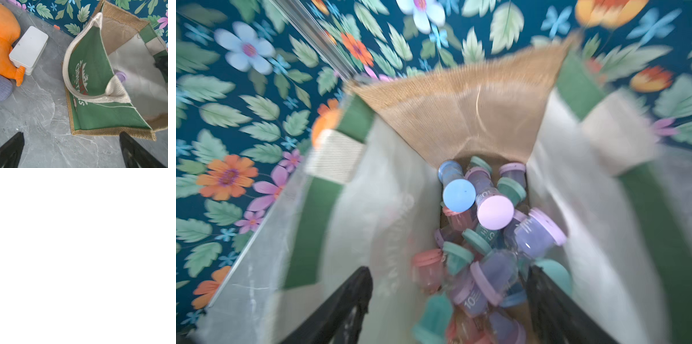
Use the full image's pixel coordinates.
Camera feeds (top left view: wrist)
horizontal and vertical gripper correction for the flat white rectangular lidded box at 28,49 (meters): 0.134 left, then 0.035 up
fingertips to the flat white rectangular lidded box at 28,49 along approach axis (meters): 0.242
